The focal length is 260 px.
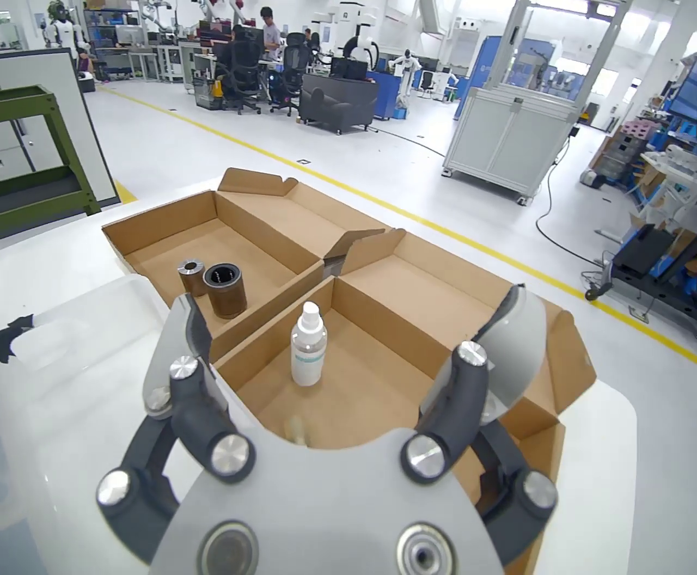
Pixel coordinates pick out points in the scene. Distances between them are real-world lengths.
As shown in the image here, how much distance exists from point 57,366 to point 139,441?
0.360 meters

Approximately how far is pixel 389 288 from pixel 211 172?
6.725 feet

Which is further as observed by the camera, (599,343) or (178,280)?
(599,343)

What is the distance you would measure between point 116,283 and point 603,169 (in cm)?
448.4

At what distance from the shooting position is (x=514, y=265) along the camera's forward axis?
4.979ft

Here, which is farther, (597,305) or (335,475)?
(597,305)

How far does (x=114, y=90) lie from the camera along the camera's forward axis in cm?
371.9

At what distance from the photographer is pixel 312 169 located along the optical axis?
7.256 feet

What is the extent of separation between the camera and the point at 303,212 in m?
0.618

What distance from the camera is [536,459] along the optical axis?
0.835ft

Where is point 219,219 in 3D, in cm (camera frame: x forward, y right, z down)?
(56.8, -26.7, -12.8)

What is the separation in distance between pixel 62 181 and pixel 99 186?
2.179ft

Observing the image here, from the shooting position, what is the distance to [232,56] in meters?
3.094

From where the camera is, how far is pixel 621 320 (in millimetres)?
1288

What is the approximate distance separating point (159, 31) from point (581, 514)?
6554 millimetres

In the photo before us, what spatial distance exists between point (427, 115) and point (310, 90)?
2.490 m

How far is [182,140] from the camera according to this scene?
2.391m

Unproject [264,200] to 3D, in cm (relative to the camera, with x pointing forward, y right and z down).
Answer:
(59.4, -17.5, -17.8)

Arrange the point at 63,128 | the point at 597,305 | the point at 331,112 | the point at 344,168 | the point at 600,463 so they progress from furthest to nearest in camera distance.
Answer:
the point at 331,112, the point at 344,168, the point at 597,305, the point at 63,128, the point at 600,463

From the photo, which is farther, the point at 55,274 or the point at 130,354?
the point at 55,274

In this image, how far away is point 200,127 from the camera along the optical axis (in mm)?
2705

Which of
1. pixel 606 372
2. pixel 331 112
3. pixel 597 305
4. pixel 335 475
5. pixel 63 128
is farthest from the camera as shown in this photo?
pixel 331 112

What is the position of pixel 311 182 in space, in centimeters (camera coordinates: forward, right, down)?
(201.8, -22.9, -74.0)
